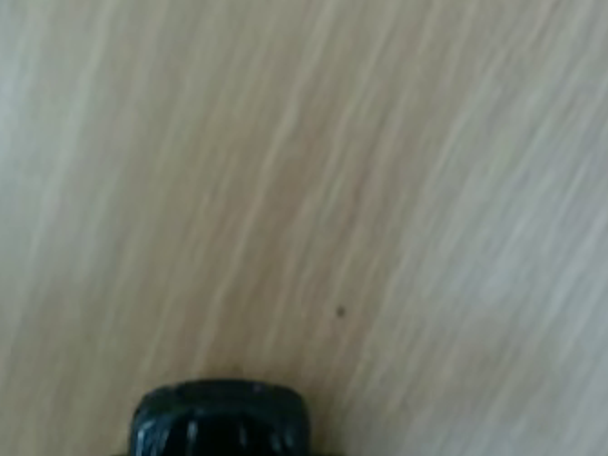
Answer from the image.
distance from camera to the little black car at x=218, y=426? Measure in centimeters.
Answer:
Depth: 9.9 cm.
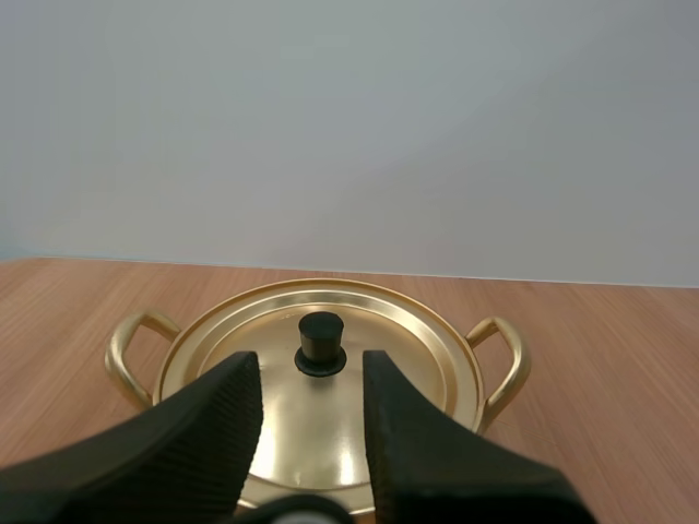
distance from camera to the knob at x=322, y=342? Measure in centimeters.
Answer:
Depth: 20.6 cm.
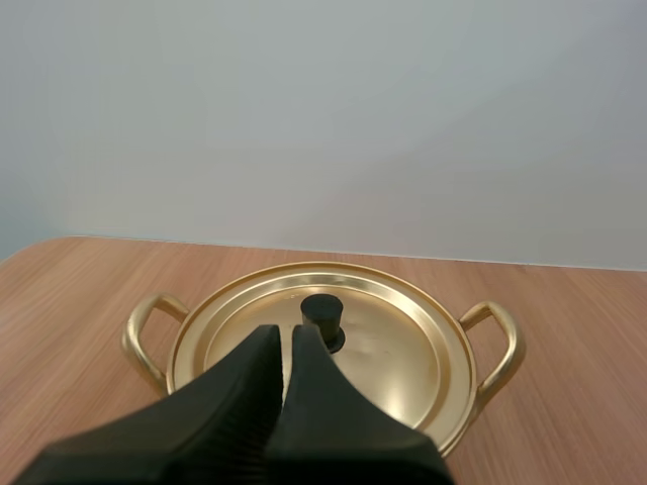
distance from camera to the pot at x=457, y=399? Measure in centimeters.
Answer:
Depth: 19.4 cm.
